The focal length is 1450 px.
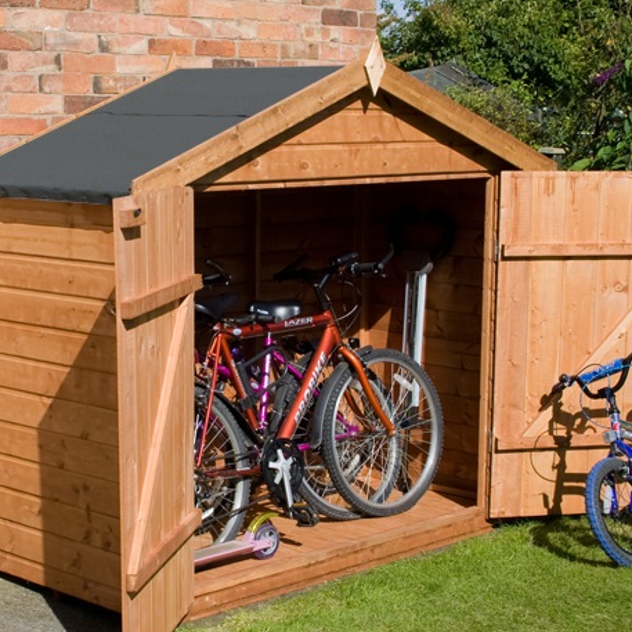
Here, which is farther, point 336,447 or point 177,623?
point 336,447

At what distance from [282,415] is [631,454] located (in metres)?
1.76

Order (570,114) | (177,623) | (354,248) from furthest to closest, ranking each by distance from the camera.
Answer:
(570,114), (354,248), (177,623)

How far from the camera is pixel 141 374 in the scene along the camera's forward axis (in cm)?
551

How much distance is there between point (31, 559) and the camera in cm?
661

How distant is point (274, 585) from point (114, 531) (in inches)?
36.8

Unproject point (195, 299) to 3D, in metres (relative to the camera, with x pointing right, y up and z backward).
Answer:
(-0.62, 0.08, -7.43)

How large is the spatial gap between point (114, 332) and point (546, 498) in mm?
2891

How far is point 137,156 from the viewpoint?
602cm

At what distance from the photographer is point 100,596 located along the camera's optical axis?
6.28m

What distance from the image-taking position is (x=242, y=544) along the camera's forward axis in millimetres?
6797

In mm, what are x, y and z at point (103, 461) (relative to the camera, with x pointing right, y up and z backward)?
(-897, -612, -6104)

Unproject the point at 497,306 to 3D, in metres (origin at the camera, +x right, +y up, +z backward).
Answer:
(0.94, 0.05, -7.52)

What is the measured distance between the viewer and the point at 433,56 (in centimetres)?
2624

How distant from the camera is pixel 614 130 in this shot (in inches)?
384

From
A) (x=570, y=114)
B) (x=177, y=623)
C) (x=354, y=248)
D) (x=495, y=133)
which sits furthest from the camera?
(x=570, y=114)

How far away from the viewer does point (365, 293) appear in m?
8.80

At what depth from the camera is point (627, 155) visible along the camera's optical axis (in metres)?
9.41

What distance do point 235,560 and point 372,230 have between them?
8.29 feet

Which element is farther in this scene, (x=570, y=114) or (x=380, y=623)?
(x=570, y=114)

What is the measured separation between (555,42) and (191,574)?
20241 millimetres

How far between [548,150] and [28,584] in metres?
6.61

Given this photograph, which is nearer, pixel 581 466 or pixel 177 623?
pixel 177 623
